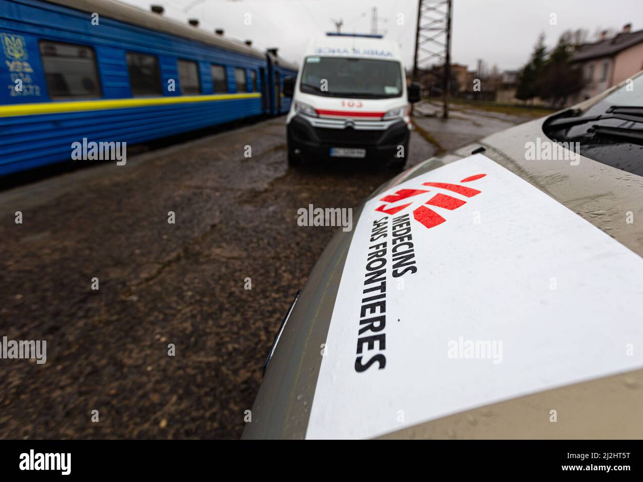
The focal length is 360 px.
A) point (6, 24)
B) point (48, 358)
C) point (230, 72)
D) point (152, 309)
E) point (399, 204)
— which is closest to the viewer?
point (399, 204)

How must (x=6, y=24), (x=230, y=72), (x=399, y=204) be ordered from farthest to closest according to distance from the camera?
1. (x=230, y=72)
2. (x=6, y=24)
3. (x=399, y=204)

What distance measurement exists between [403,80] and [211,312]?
567cm

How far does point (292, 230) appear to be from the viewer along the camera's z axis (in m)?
4.07

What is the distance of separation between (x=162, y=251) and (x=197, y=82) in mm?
8220

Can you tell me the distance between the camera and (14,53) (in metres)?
5.17

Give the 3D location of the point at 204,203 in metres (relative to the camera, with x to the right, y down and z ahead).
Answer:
(-1.58, -0.51, 4.92)

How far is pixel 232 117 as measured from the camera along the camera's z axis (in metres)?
12.6

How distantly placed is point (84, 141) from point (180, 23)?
4519 mm

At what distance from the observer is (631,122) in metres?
1.47

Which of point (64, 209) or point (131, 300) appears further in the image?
point (64, 209)

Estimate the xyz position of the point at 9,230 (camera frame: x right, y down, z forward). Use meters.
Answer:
(-3.33, -0.11, 3.92)

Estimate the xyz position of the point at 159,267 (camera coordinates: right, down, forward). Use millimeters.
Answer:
(-1406, 229, 3167)

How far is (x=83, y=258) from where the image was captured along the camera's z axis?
10.8 feet

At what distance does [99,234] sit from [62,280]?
1.00 m

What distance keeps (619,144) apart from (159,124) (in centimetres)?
908

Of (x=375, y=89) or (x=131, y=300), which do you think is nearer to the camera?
(x=131, y=300)

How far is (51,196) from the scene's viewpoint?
5074 millimetres

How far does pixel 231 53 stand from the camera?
1207 cm

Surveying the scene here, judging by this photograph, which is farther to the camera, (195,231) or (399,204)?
(195,231)

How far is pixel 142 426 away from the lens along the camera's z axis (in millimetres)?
1685

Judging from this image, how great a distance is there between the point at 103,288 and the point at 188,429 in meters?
1.65

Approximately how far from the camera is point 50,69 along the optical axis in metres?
5.77
